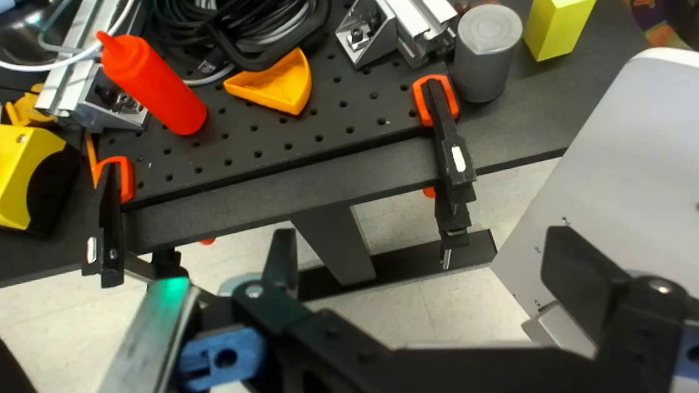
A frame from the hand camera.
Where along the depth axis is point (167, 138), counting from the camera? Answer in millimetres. roughly 389mm
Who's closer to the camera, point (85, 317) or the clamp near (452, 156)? the clamp near (452, 156)
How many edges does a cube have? Twelve edges
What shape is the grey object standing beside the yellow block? It is a cylinder.
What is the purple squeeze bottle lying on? The bottle is red, not purple; it's on a black perforated board.
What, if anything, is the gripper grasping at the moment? The gripper doesn't appear to be holding anything.
